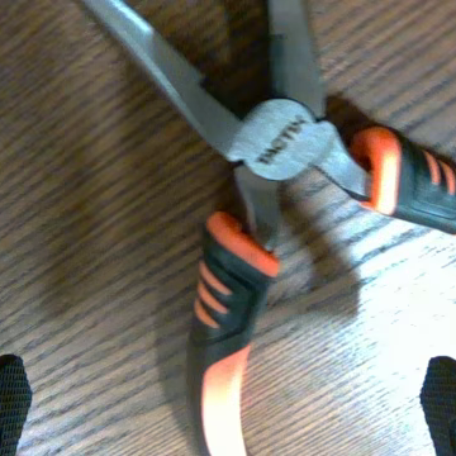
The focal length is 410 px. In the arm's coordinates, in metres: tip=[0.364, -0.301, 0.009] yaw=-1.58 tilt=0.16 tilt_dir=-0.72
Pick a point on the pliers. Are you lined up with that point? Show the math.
Pliers: pixel (281, 141)
Spot straight below the gripper: (222, 376)
Gap right in the image ≈ 0.012 m
Gap up in the image ≈ 0.054 m
Image right, in the arm's axes = (cos(yaw), sin(yaw)) = (cos(-1.58), sin(-1.58)) = (-0.009, -1.000)
Image up, in the arm's axes = (-sin(yaw), cos(yaw)) = (1.000, -0.009)
Move = gap right × image right + gap up × image up = 0.012 × (-0.009, -1.000) + 0.054 × (1.000, -0.009) = (0.054, -0.012) m
Target = tip + move = (0.364, -0.301) + (0.054, -0.012) = (0.418, -0.313) m
Distance to move = √(0.054² + (-0.012)²) = 0.055 m
Lined up (within 0.02 m)? 0.055 ≥ 0.02, so no
